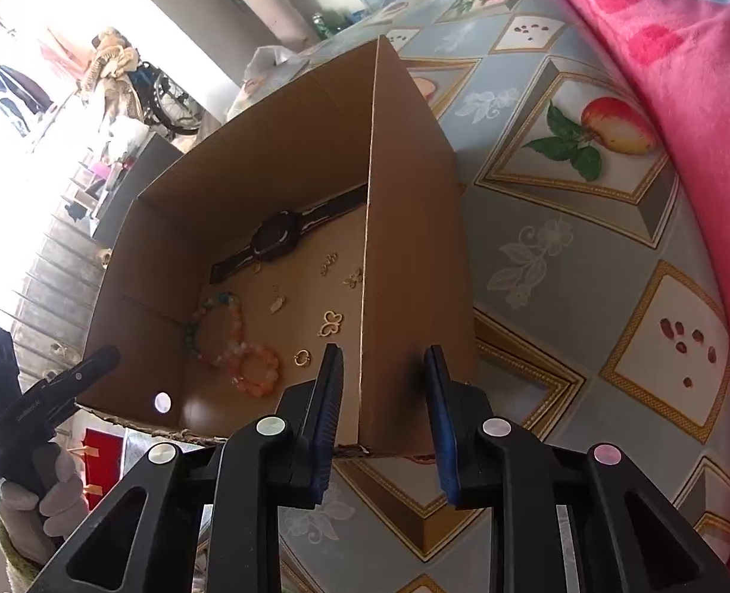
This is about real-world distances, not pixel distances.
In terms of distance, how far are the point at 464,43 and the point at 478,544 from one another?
387 millimetres

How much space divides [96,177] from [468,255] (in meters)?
1.965

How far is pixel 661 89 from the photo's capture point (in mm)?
150

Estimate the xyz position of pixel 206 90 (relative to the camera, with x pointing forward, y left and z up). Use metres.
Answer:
(1.503, 0.812, 1.008)

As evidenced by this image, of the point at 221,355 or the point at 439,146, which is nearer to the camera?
the point at 439,146

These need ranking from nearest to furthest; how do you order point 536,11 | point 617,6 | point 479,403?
point 479,403 → point 617,6 → point 536,11

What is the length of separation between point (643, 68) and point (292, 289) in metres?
0.309

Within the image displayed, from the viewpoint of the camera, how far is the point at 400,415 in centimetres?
10.2

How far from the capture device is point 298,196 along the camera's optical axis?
28.3 cm

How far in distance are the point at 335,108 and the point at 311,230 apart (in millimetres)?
97

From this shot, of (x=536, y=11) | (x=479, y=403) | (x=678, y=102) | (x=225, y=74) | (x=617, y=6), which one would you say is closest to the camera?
(x=479, y=403)

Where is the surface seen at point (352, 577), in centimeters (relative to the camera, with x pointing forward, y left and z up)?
(16.8, 1.0, -16.5)

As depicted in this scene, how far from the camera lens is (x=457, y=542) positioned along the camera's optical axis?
0.492ft

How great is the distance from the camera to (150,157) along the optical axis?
1237mm

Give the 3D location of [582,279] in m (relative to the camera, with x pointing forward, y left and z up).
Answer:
(0.154, -0.104, 0.007)

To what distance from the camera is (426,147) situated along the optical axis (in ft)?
0.610

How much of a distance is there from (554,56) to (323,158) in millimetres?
194

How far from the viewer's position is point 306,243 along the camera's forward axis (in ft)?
0.905

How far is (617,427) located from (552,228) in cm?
10.6

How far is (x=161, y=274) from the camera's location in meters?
0.297

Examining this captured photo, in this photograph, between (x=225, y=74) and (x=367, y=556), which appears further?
(x=225, y=74)

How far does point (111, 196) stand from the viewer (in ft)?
3.996
